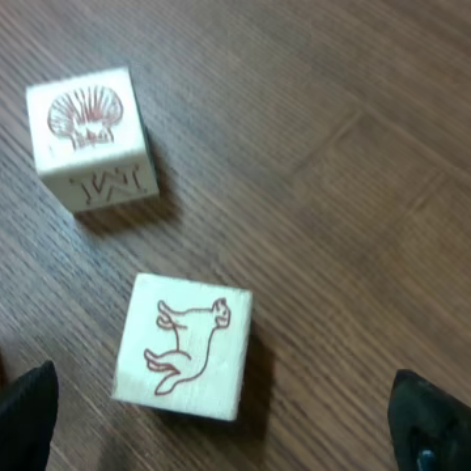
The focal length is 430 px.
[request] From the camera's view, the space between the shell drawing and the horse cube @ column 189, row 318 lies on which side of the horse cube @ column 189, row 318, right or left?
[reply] left
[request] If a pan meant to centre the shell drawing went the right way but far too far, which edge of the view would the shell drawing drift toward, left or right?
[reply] right
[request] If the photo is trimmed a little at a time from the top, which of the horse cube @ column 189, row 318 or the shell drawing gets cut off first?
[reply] the shell drawing
